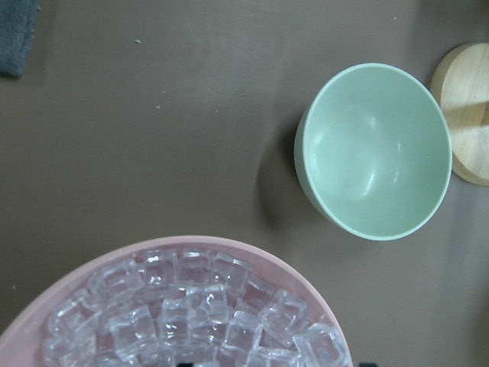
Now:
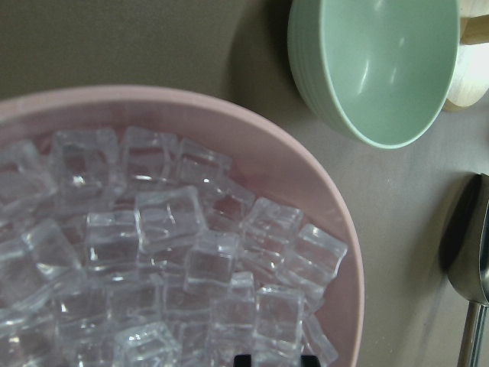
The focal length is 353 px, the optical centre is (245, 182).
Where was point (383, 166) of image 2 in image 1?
[418, 247]
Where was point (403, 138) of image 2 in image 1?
[410, 226]
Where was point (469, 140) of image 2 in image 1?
out of view
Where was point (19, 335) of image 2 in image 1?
out of view
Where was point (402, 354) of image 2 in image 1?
out of view
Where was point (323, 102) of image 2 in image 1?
[319, 212]
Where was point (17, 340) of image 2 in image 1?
out of view
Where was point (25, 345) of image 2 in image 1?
out of view
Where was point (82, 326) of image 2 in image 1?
out of view
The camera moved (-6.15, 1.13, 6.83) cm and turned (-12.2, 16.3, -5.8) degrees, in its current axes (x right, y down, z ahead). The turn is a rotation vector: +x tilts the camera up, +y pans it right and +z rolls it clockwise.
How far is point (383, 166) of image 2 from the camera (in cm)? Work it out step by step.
Same point in image 1: (418, 247)
Lens distortion: small
With the camera's turn undone = (418, 247) rotated by (12.2, -16.3, 5.8) degrees = (301, 179)
Disparity in x = 301 − 383 = -82 px
Pixels from centre = 301 − 245 = 56 px
Depth = (focal length × move right − pixels from centre × move ahead) / disparity = (353 × (-6.15) − 56 × 6.83) / (-82) = (-2170.95 − 382.48) / (-82) = -2553.43 / (-82) = 31.1 cm
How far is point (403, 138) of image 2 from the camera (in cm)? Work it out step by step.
Same point in image 1: (410, 226)
Lens distortion: small
With the camera's turn undone = (410, 226) rotated by (12.2, -16.3, 5.8) degrees = (297, 160)
Disparity in x = 297 − 403 = -106 px
Pixels from centre = 297 − 245 = 52 px
Depth = (focal length × move right − pixels from centre × move ahead) / disparity = (353 × (-6.15) − 52 × 6.83) / (-106) = (-2170.95 − 355.16) / (-106) = -2526.11 / (-106) = 23.8 cm
